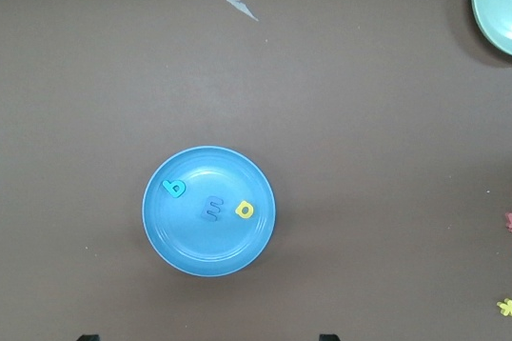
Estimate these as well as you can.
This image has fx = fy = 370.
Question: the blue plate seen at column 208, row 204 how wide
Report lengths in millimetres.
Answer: I'd estimate 196 millimetres.

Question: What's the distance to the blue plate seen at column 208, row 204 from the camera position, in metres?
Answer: 0.563 metres or so.

